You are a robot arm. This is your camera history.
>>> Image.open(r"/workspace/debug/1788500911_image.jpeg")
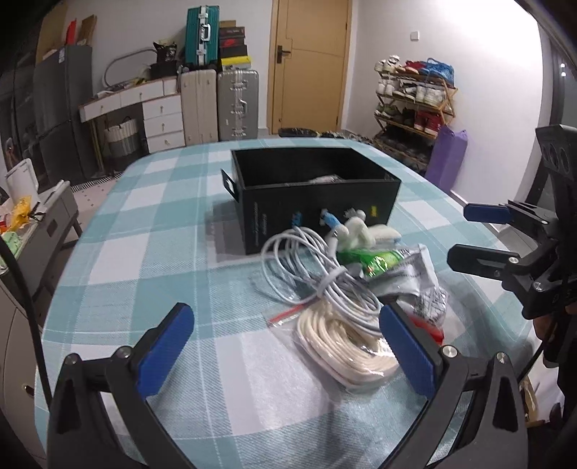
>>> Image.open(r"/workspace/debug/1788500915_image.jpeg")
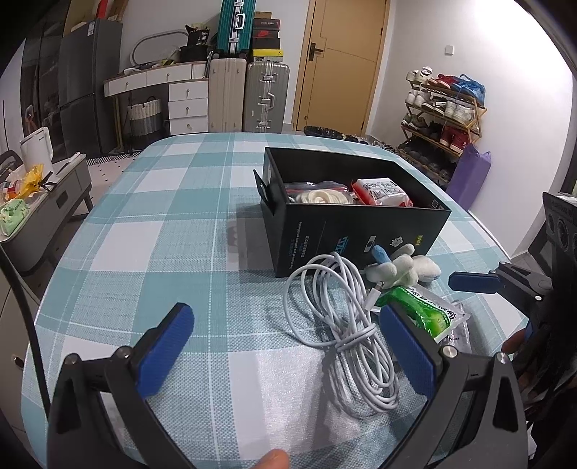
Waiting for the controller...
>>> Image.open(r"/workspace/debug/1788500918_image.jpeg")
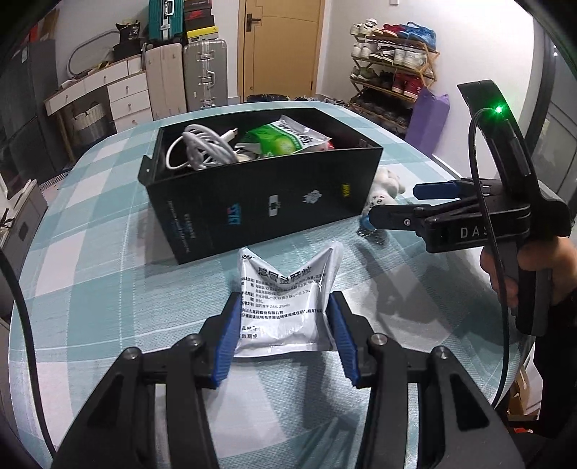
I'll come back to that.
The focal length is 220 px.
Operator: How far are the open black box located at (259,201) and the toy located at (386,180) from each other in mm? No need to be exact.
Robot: 137 millimetres.
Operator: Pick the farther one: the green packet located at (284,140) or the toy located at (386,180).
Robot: The toy.
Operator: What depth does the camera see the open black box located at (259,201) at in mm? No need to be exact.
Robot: 149 millimetres.
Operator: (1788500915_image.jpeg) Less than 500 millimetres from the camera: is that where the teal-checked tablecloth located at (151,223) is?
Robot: Yes.
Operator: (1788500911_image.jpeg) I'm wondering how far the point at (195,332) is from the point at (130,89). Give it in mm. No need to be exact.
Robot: 1989 millimetres.
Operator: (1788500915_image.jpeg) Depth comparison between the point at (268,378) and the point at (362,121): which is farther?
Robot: The point at (362,121).
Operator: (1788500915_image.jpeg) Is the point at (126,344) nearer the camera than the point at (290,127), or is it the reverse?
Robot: The point at (126,344).
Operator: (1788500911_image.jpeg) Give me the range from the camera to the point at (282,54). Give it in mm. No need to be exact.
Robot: 1701 millimetres.
